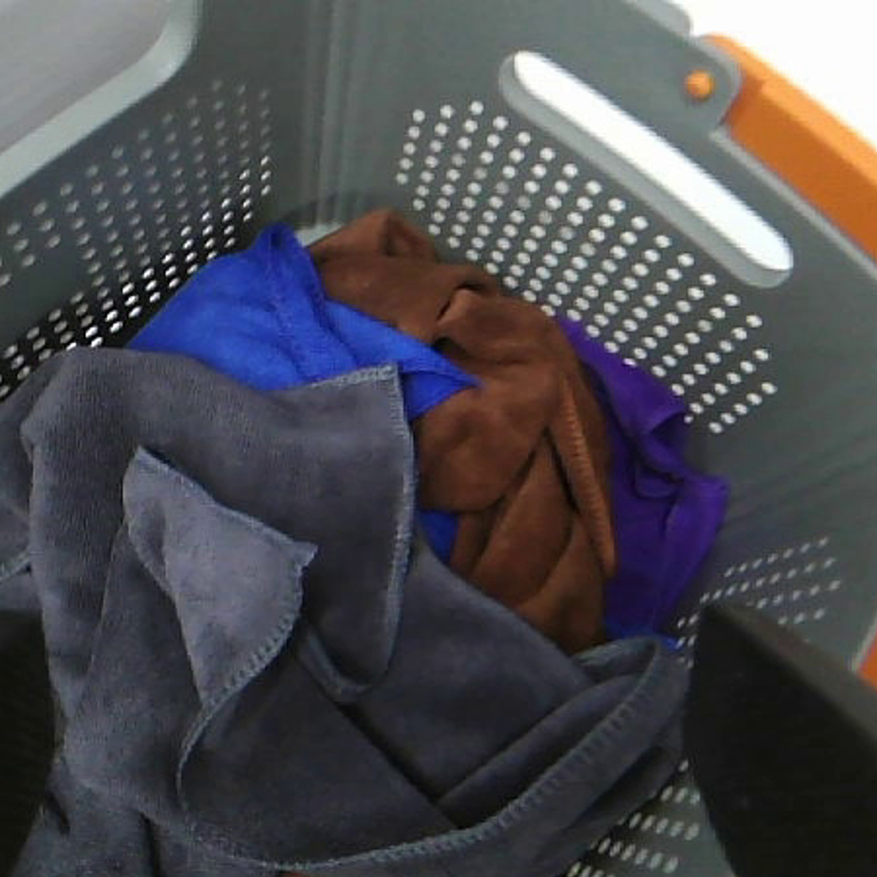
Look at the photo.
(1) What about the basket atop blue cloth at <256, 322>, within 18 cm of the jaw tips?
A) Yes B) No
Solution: B
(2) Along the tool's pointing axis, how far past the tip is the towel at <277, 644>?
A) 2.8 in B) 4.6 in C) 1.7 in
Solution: B
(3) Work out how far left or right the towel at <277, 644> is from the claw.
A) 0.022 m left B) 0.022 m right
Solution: A
